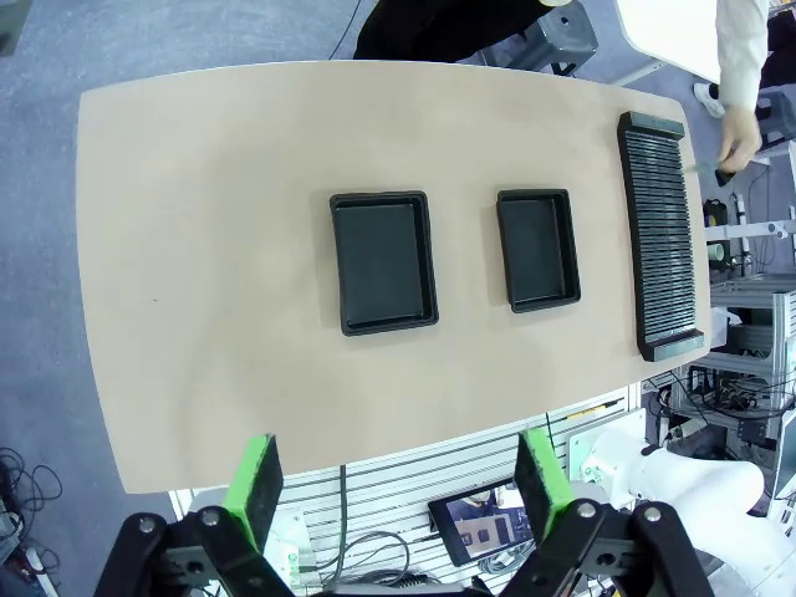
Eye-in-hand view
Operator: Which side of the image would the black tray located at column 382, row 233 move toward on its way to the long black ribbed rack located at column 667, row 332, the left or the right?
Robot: Right.
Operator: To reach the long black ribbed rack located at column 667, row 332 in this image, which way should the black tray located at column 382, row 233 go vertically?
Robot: Down.
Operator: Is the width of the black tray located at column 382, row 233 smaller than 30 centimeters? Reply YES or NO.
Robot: YES.
